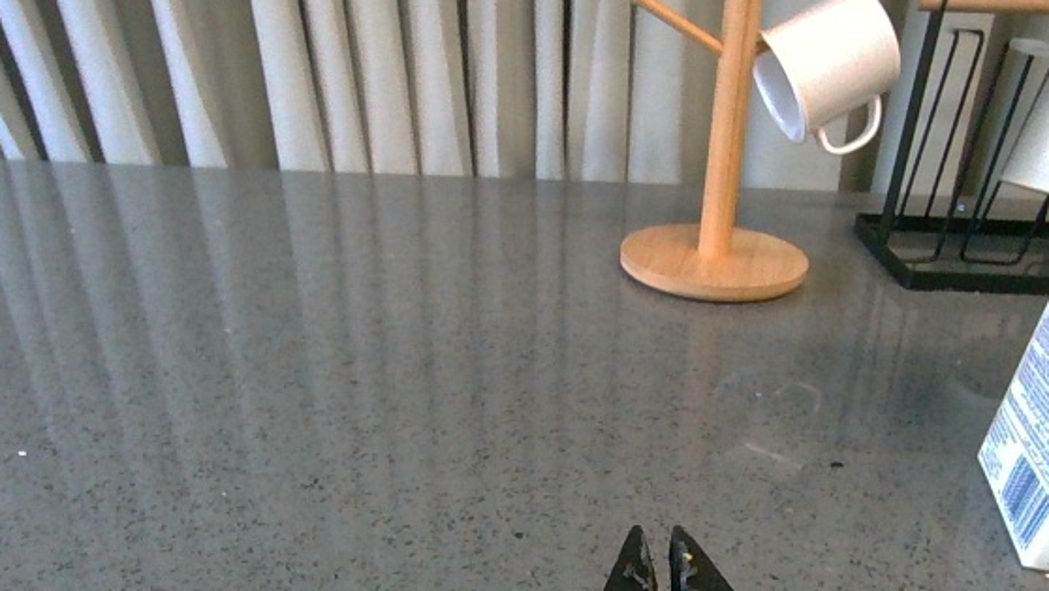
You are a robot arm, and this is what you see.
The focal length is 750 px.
In the real world, how wide is the small white cup at column 828, row 63 in inches? Reply in plain English.
Answer: Looks like 3.4 inches.
Is it the small white cup at column 828, row 63 or the wooden mug tree that's closer to the camera? Reply in plain English.
Answer: The small white cup is the nearer one.
